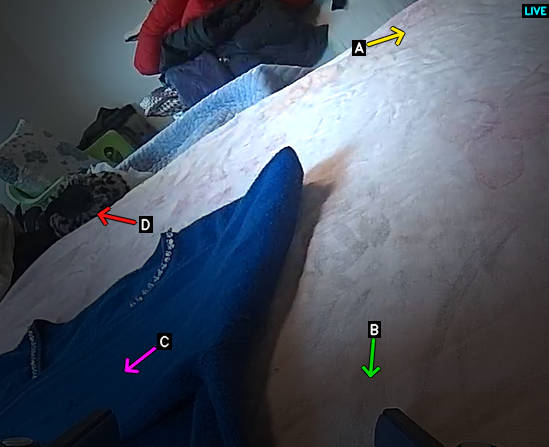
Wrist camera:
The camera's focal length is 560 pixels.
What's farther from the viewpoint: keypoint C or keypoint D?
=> keypoint D
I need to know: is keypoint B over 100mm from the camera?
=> yes
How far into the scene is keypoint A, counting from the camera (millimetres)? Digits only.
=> 491
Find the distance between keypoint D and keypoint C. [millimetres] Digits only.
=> 562
